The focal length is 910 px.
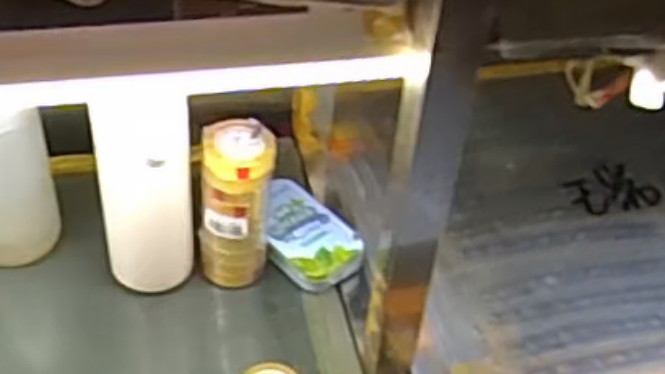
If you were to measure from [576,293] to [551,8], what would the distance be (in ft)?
0.923

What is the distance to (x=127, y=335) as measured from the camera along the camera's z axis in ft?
2.473

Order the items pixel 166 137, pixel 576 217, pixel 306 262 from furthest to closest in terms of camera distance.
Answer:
pixel 576 217
pixel 306 262
pixel 166 137

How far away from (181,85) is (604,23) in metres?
0.273

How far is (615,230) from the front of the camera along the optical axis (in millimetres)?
779

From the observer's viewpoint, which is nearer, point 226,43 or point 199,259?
point 226,43

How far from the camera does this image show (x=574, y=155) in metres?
0.850

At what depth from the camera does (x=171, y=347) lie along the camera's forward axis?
769 mm

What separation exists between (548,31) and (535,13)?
0.48 inches

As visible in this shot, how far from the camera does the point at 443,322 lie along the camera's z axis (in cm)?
69.9

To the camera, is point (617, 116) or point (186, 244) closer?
point (186, 244)

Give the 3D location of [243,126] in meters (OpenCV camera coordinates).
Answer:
(-0.064, -0.043, 0.654)

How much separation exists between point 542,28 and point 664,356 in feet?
1.028

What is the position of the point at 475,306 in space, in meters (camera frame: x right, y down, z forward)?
(0.112, 0.094, 0.716)

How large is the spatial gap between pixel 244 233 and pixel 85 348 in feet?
0.626

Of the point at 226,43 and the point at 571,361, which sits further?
the point at 571,361

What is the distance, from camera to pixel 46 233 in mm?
714

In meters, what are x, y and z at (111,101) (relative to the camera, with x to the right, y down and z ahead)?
(-0.150, -0.057, 0.617)

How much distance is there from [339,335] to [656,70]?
314 mm

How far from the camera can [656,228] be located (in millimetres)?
783

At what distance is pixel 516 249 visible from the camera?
75.9cm

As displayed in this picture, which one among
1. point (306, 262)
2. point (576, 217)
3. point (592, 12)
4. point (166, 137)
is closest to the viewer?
point (592, 12)

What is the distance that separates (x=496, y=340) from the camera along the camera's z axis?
69.4 centimetres
